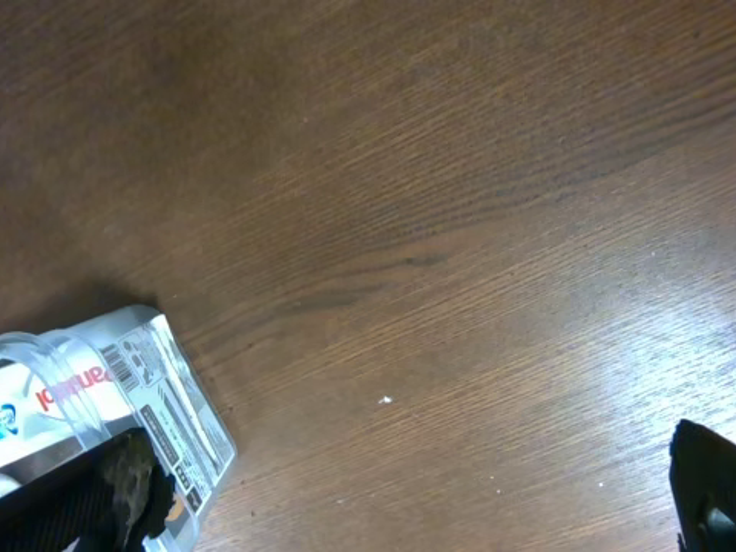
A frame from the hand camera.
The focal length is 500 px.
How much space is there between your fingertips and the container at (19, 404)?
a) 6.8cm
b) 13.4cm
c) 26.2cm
c
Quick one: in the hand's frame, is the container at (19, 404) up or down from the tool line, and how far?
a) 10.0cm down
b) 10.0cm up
a
